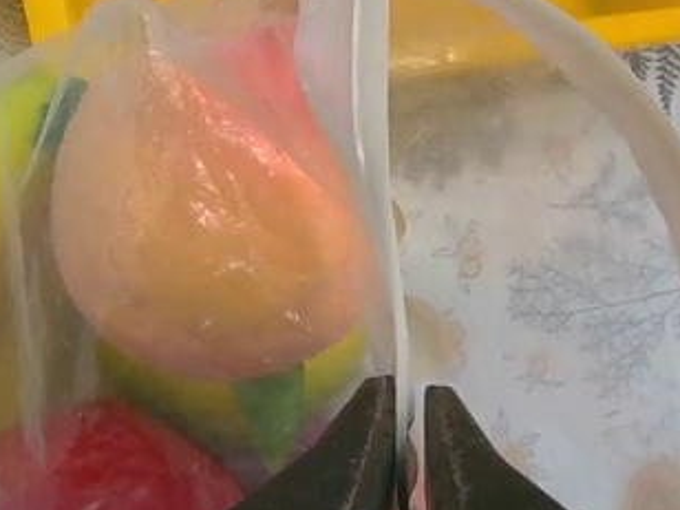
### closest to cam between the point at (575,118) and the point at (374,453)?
point at (374,453)

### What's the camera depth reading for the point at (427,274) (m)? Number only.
0.346

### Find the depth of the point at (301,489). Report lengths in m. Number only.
0.094

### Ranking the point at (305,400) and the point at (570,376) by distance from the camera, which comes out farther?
point at (570,376)

